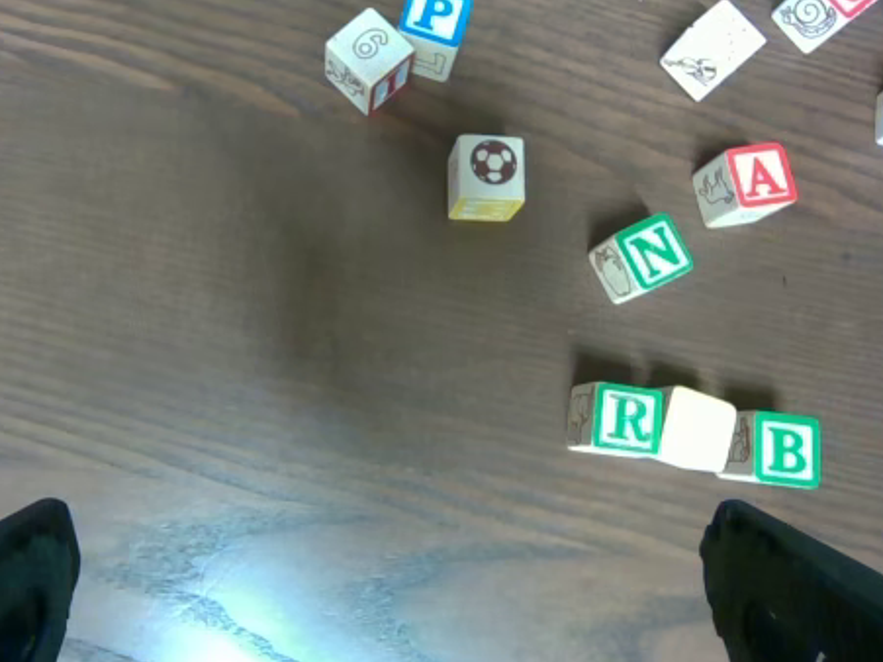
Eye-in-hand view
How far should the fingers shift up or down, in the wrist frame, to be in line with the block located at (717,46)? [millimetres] 54 millimeters up
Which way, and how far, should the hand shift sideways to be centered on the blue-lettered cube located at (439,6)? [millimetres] 26 millimeters right
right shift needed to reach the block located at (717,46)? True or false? True
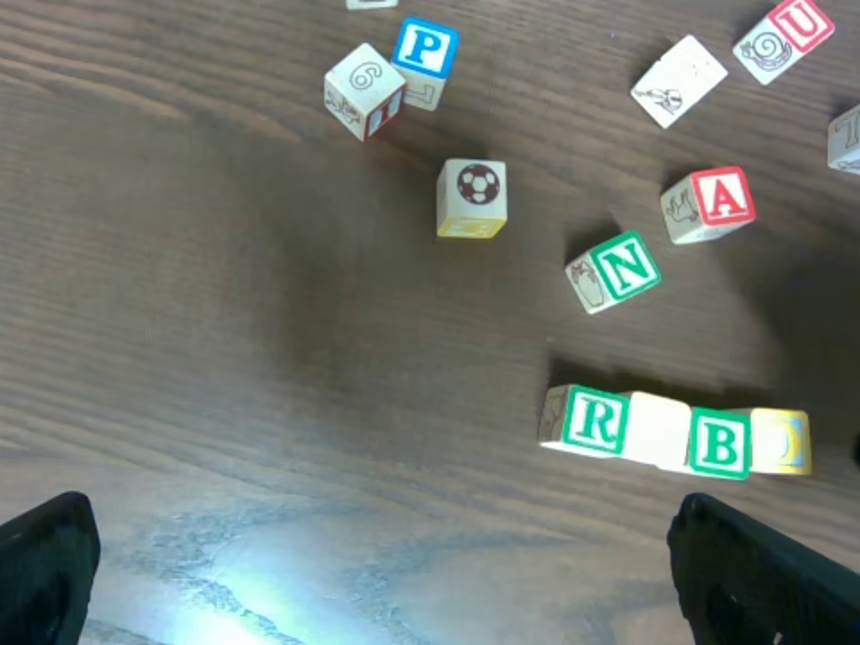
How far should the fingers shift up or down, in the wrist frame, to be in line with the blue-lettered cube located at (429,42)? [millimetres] 71 millimeters up
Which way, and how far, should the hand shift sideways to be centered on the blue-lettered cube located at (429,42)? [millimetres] 26 millimeters right
